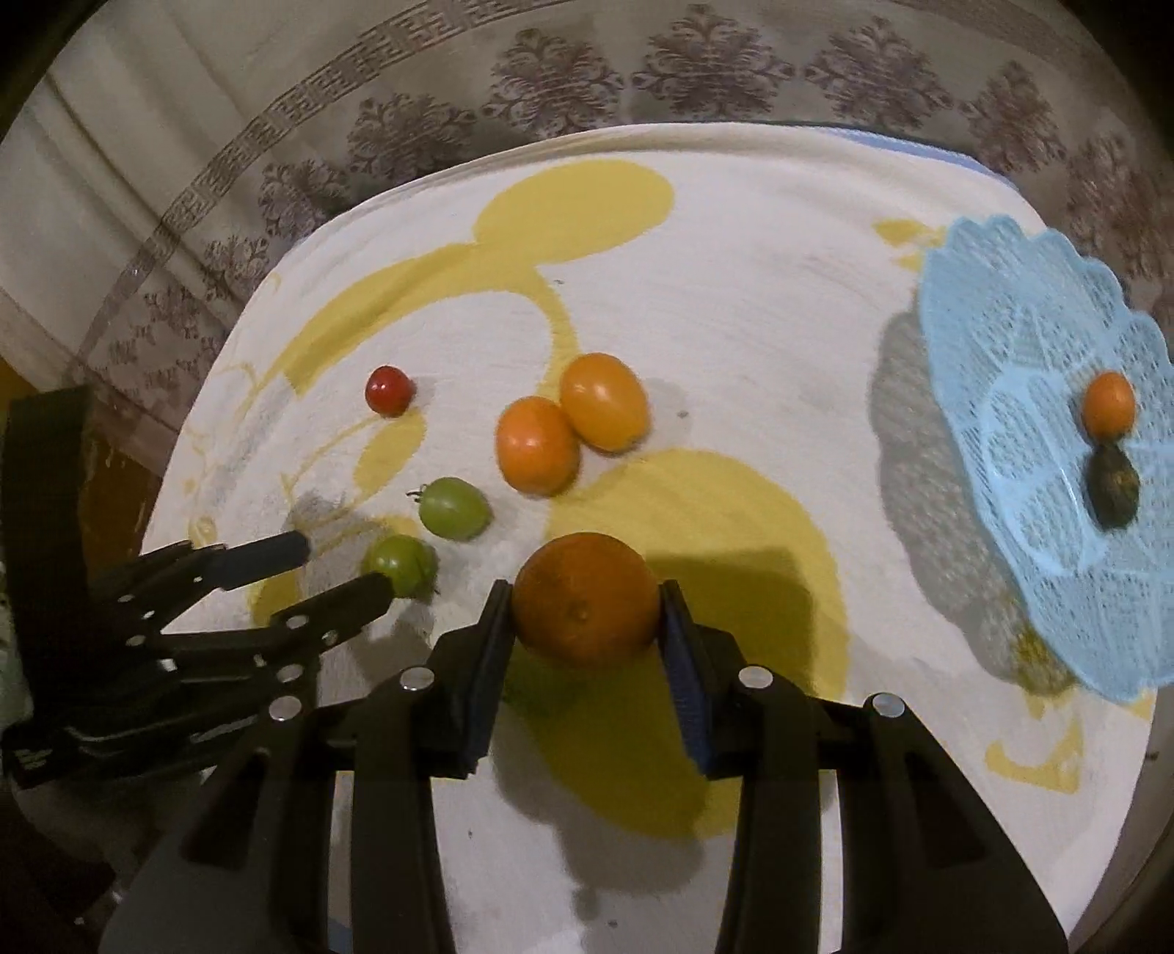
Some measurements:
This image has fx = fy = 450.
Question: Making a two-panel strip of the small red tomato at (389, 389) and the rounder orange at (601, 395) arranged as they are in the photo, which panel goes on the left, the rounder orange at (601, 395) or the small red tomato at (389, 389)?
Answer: the small red tomato

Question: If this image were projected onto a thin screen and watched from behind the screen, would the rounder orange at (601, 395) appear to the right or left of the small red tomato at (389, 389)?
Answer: left

